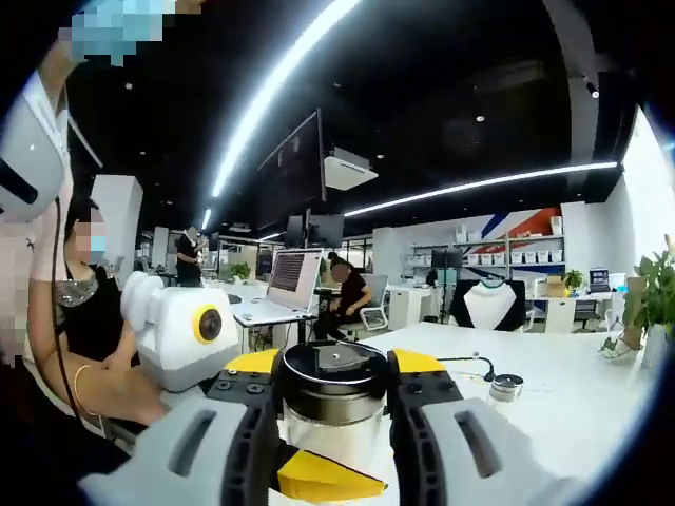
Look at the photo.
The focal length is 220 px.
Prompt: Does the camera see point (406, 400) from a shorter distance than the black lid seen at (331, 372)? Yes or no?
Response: Yes

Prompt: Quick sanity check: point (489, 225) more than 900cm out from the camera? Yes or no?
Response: No

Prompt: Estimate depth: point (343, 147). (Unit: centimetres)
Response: Approx. 307.5cm

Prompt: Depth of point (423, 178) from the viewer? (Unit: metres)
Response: Approx. 3.754m

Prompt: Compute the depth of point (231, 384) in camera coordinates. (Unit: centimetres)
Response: Approx. 6.6cm

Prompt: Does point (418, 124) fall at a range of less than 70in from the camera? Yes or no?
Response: No

